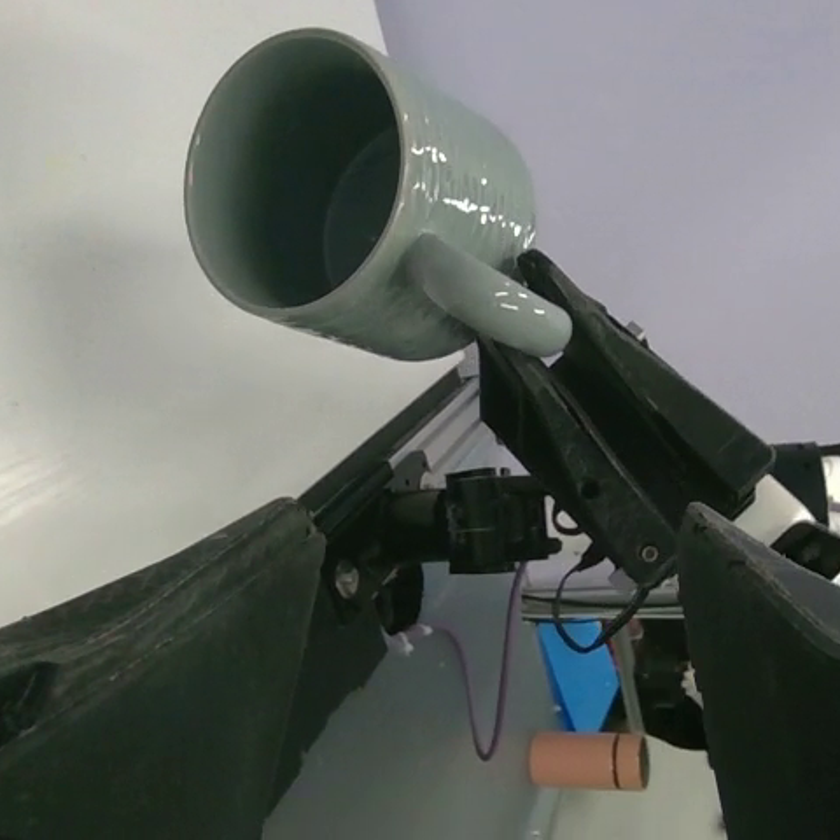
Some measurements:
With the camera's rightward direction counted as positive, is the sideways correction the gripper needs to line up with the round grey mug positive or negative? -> negative
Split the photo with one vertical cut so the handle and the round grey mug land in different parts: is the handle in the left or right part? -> right
